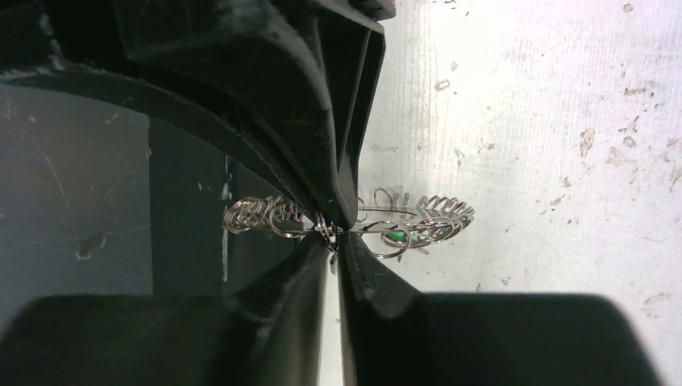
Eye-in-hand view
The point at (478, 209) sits 29 centimetres from the camera.
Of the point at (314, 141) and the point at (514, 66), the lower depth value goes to the point at (314, 141).
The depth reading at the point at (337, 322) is 31 centimetres.
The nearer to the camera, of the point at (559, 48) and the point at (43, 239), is the point at (559, 48).
